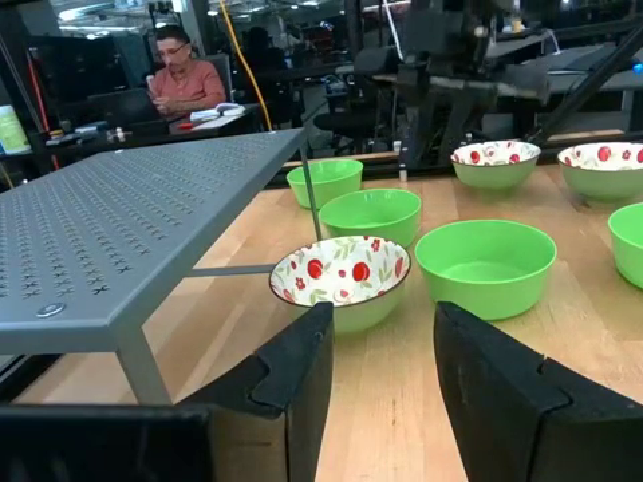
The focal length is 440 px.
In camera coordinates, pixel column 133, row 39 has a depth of 111 in.
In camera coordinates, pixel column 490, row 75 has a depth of 15 in.
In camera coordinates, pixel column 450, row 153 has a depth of 17 in.
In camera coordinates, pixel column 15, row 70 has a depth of 91 in.
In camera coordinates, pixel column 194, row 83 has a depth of 82 in.
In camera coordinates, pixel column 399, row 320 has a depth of 15 in.
